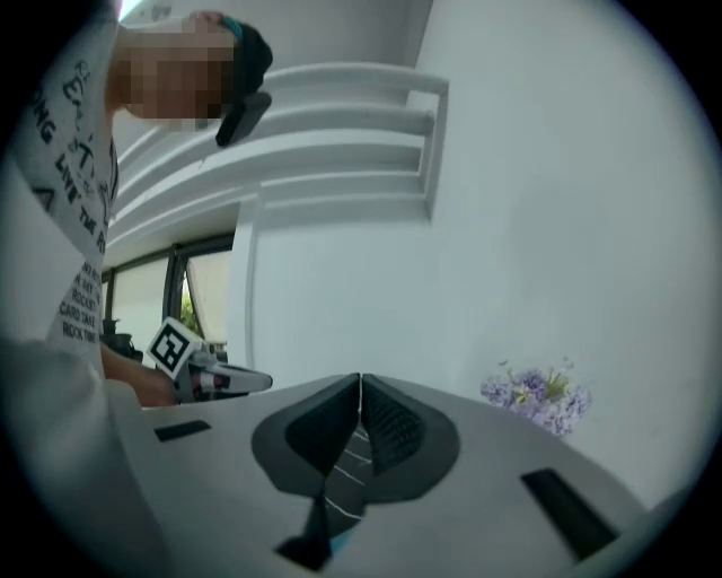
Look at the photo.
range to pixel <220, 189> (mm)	840
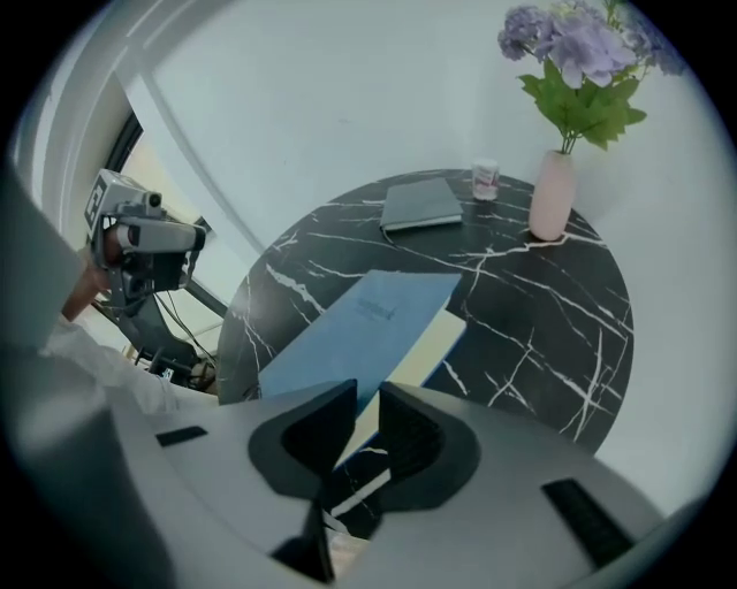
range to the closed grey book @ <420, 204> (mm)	318
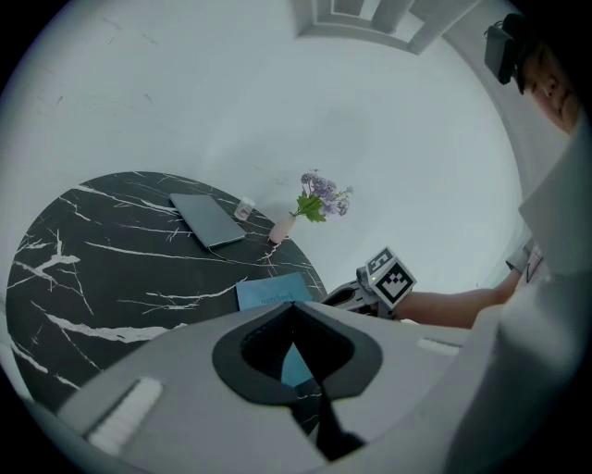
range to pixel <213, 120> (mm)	467
